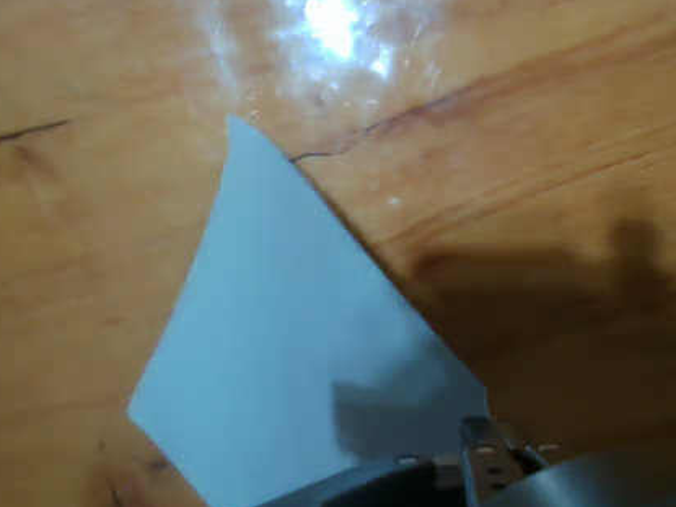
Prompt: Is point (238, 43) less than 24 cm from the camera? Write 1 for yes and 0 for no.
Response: 0

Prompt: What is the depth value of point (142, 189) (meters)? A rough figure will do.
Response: Somewhere near 0.46 m.

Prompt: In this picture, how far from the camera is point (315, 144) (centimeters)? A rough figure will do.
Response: About 45 cm from the camera.

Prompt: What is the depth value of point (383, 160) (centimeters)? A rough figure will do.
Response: That's 45 cm.

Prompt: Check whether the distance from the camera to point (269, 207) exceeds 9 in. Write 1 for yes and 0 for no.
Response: 1

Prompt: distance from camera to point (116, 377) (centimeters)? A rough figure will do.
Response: About 49 cm from the camera.

